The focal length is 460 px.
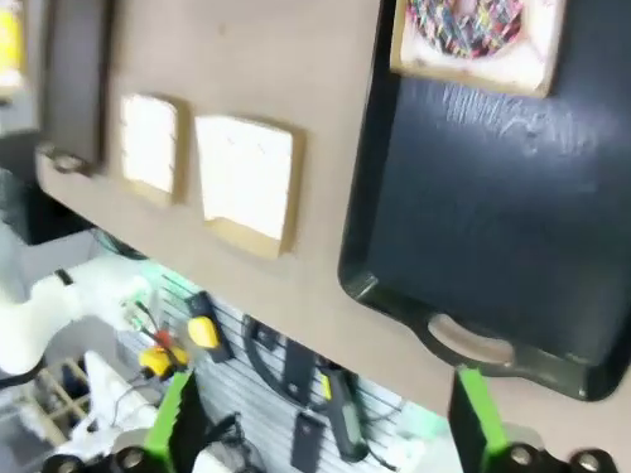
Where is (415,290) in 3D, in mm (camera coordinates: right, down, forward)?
(97, 52, 433)

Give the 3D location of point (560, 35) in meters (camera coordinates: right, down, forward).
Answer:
(0.190, -0.158, 0.296)

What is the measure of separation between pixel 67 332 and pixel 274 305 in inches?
137.63

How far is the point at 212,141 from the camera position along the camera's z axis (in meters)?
0.513

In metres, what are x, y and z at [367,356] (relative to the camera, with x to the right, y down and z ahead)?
(0.058, 0.133, 0.493)

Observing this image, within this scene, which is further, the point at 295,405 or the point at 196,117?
the point at 295,405

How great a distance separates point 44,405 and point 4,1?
3.445m

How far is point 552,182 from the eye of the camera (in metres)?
0.332

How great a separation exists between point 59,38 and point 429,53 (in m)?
0.753

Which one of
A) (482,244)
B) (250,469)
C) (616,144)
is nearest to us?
(616,144)

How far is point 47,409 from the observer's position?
2.915m

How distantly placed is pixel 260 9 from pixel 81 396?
3812 mm

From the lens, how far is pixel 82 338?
3171 mm

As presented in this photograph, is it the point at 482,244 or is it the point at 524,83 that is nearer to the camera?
the point at 524,83

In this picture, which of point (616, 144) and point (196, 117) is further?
point (196, 117)

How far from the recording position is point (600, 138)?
0.300 meters

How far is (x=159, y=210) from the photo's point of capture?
655 millimetres

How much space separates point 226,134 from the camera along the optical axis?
19.82 inches

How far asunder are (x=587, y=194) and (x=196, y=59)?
0.466 metres

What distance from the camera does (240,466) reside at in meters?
0.929

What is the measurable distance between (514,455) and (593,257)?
0.299 m

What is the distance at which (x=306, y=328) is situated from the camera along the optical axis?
537 mm

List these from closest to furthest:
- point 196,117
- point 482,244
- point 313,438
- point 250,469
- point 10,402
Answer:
point 482,244, point 196,117, point 313,438, point 250,469, point 10,402
